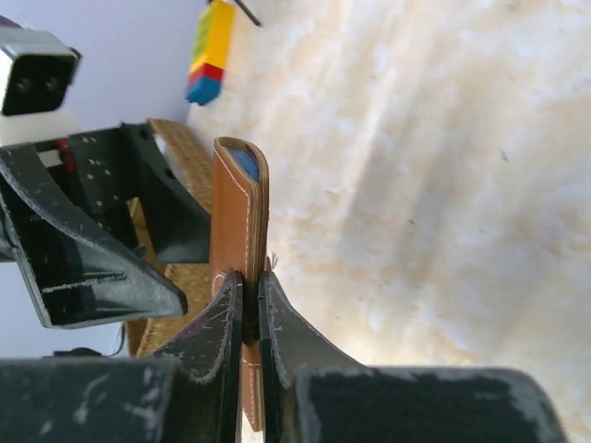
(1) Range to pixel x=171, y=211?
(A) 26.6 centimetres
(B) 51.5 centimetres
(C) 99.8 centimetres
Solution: A
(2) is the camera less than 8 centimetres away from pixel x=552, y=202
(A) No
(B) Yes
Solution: A
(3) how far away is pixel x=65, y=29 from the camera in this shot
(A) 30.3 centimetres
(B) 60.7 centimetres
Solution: B
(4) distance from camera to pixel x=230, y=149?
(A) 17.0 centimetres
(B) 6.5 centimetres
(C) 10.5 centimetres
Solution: A
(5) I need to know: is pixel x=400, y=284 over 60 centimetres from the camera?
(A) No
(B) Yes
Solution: A
